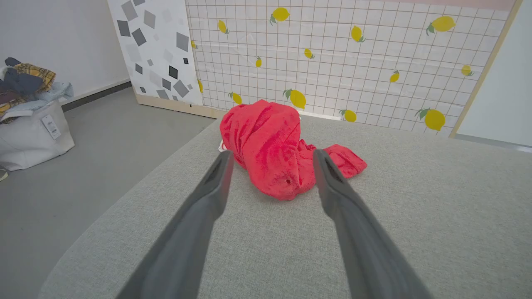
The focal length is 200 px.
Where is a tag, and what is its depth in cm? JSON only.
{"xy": [51, 126], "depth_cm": 91.1}
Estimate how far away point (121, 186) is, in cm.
83.5
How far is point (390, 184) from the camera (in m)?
0.283
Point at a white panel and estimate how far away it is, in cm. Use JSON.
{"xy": [154, 50], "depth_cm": 113.1}
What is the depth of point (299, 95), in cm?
98.6
